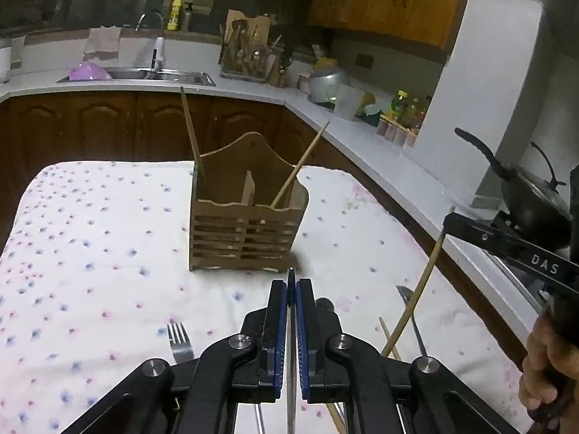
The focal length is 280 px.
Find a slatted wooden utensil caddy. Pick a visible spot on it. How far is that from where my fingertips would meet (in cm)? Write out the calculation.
Where the fingertips would meet: pixel (287, 289), depth ≈ 13.1 cm
Slatted wooden utensil caddy: pixel (236, 230), depth ≈ 36.2 cm
Forward = object depth - fingertip depth = 36.2 - 13.1 = 23.1 cm
Right of the fingertips ≈ -6.6 cm
Down from the fingertips ≈ -1.6 cm
Total distance = √(forward² + right² + down²) = √(23.1² + (-6.6)² + (-1.6)²) = 24.1 cm
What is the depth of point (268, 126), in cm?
139.2
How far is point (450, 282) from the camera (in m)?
0.547
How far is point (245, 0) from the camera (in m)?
1.475
